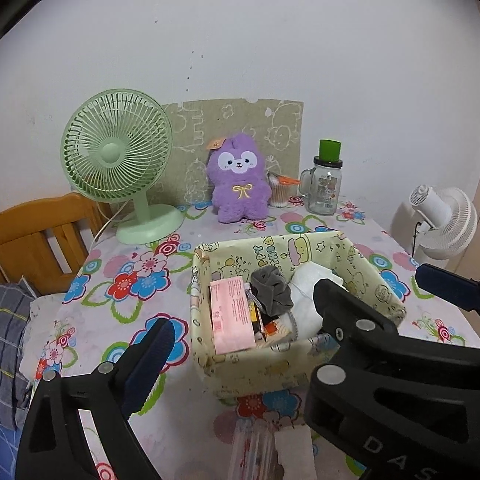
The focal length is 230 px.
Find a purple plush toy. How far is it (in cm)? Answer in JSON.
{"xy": [235, 169], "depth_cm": 48.0}
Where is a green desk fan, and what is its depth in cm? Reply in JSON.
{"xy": [116, 142], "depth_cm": 27.8}
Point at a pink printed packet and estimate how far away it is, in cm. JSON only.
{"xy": [233, 334], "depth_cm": 20.7}
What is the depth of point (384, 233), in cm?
49.3
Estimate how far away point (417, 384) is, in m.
0.042
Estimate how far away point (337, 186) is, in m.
0.507
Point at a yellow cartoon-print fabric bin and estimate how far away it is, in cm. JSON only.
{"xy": [285, 365], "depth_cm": 16.2}
